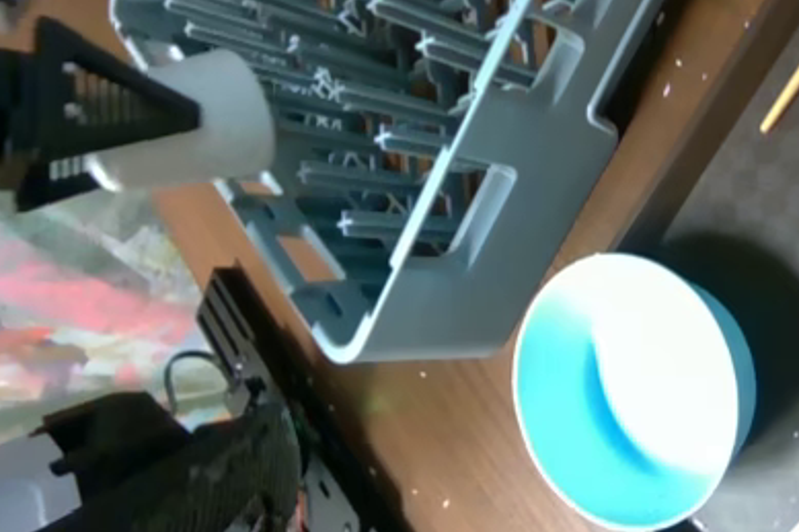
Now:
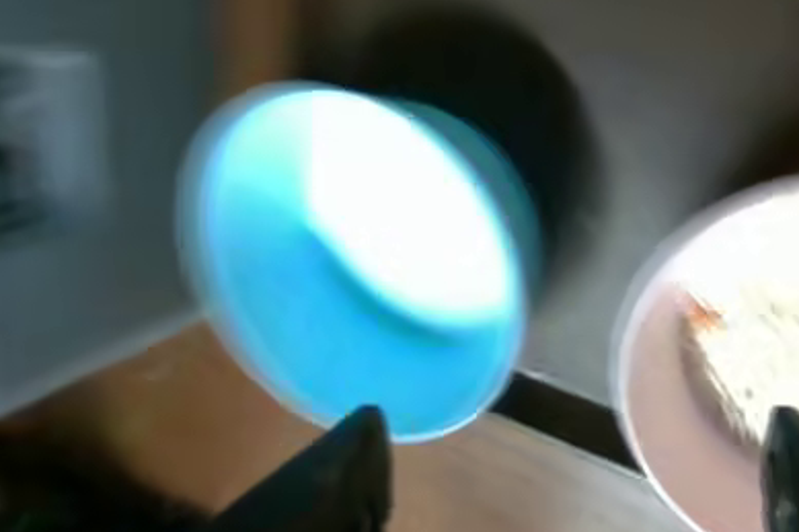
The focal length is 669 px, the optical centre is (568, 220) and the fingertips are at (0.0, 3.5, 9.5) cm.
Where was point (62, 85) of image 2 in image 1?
[495, 186]
